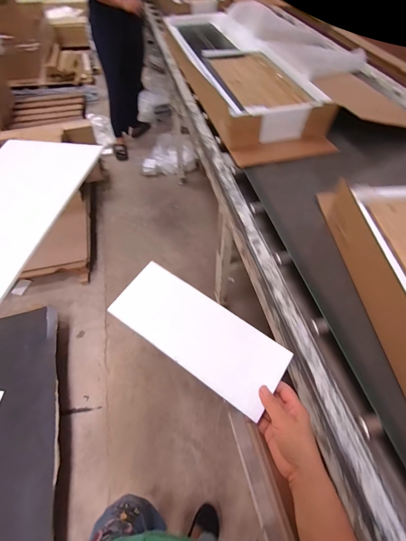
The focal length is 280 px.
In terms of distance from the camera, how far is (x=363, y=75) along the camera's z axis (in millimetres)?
1293

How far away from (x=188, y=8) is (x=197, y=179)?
1.015 m

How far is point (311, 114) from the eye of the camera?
976 mm

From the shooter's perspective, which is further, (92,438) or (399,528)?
(92,438)

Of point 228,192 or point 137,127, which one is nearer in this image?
point 228,192

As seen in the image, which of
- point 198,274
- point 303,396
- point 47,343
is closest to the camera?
point 303,396

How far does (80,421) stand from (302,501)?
1133 mm

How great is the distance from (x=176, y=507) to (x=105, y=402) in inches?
19.17

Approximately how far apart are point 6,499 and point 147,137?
7.963 feet

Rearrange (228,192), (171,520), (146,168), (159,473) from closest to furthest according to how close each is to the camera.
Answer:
(228,192) < (171,520) < (159,473) < (146,168)

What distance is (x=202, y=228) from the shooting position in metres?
1.787

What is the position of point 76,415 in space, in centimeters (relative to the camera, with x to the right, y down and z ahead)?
(-54.3, 62.0, 121.3)

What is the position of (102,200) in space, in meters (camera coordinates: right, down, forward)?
(-0.697, -0.489, 1.967)

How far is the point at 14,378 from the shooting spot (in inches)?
47.35

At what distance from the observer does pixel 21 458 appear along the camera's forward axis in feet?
3.437

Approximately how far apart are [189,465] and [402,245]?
1.073 m

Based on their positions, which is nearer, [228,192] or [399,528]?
[399,528]

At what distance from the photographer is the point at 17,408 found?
1144 mm

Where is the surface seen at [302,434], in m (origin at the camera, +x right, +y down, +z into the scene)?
(0.130, 0.215, 0.371)

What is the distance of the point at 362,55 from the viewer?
1349 millimetres

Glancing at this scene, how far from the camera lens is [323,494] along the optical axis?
1.102 feet

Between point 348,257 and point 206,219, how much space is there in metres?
1.235

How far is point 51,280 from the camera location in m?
1.606
